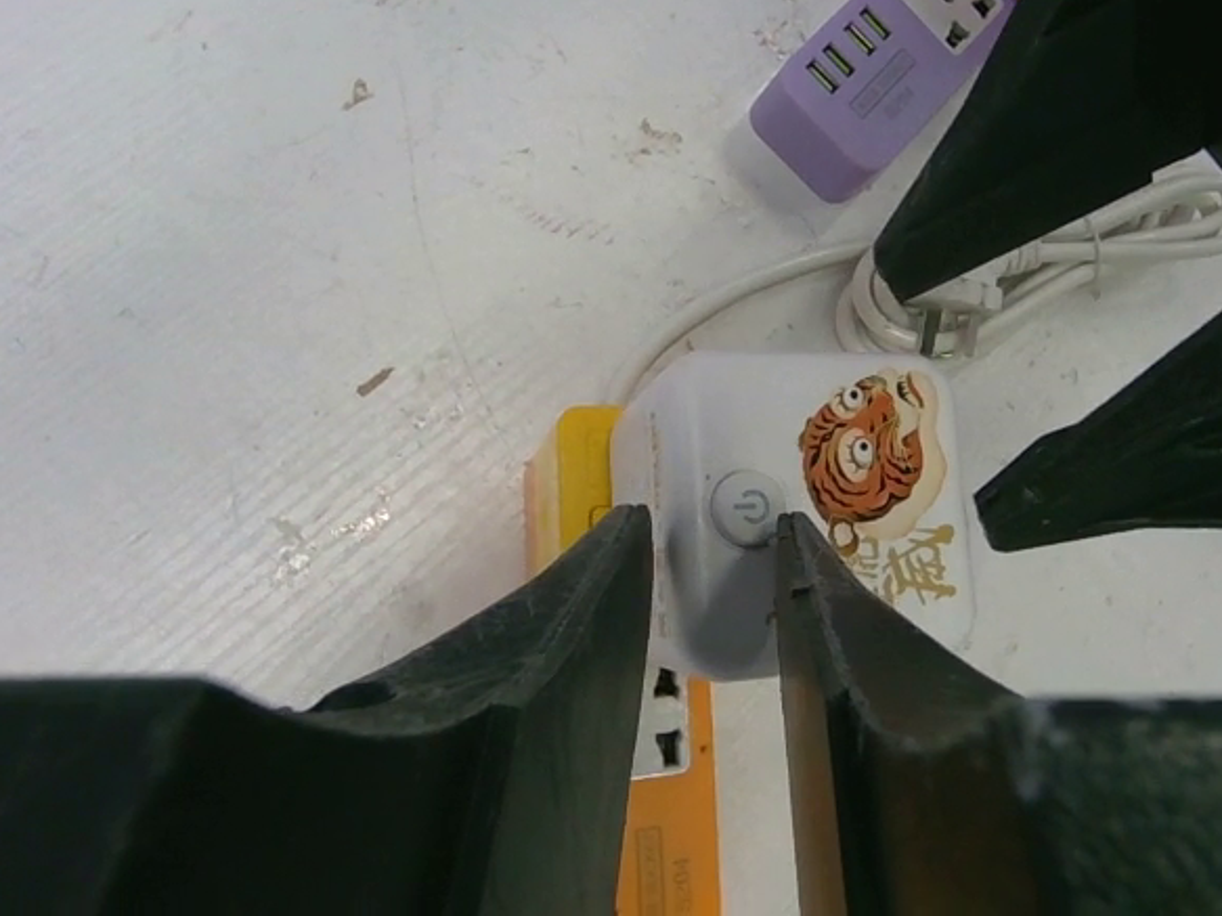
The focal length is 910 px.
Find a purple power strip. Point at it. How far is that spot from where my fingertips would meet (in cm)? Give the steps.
Where the fingertips would meet: pixel (712, 527), depth ≈ 14.9 cm
Purple power strip: pixel (862, 86), depth ≈ 31.0 cm
Forward = object depth − fingertip depth = 31.0 − 14.9 = 16.1 cm
Right of the fingertips ≈ 4.6 cm
Down from the fingertips ≈ -13.2 cm
Distance = √(forward² + right² + down²) = √(16.1² + 4.6² + (-13.2)²) = 21.3 cm
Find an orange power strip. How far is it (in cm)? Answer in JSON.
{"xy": [573, 481], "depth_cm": 20.1}
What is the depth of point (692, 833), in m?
0.256
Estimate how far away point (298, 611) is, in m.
0.261
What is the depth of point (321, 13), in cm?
28.6
